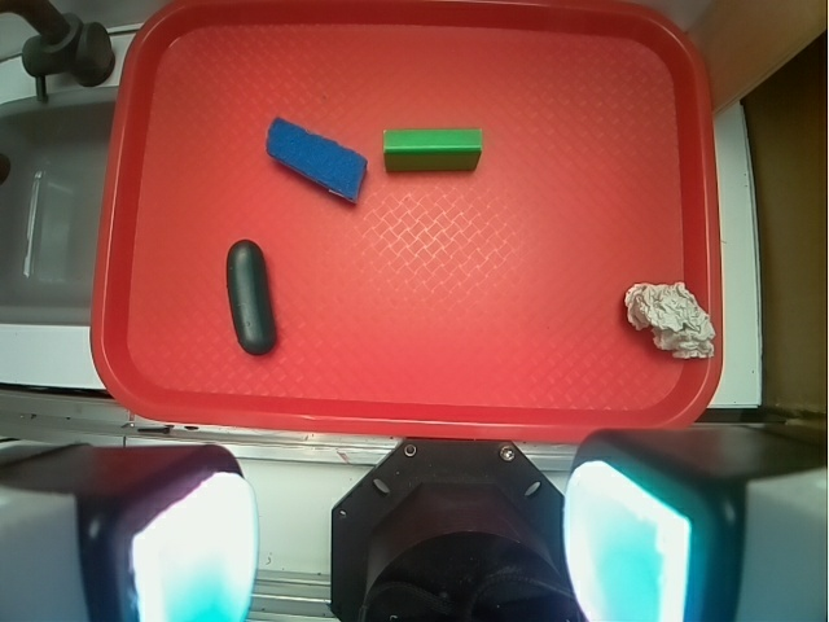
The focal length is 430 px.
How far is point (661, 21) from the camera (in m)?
0.280
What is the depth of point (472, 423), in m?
0.269
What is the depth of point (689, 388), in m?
0.271
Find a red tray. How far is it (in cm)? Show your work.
Location: (415, 412)
Edges: (101, 221), (718, 221)
Size in the image = 718 - 101 = 617 px
Real size ≈ 42.2 cm
Depth = focal length * real size / size in the image = 430 * 42.2 / 617 = 29.4 cm
